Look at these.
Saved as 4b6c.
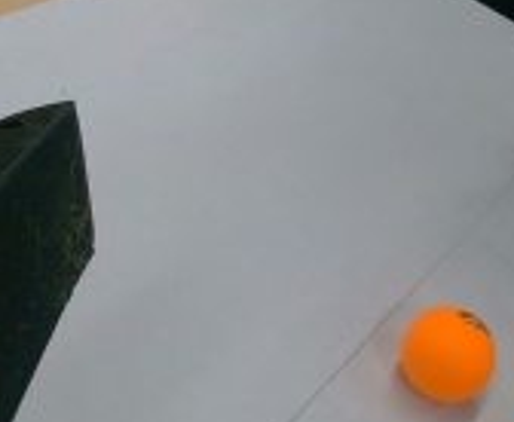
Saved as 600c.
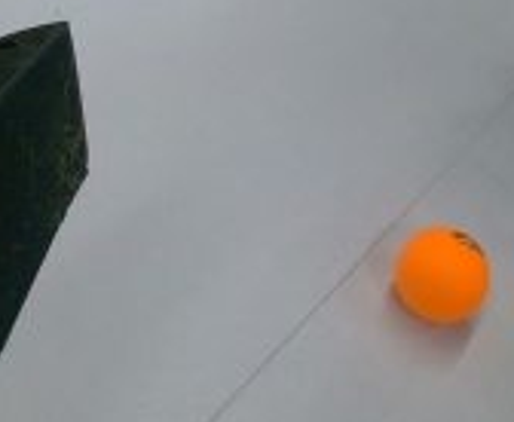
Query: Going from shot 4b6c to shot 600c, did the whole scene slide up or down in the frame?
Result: up
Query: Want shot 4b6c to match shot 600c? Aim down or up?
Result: down
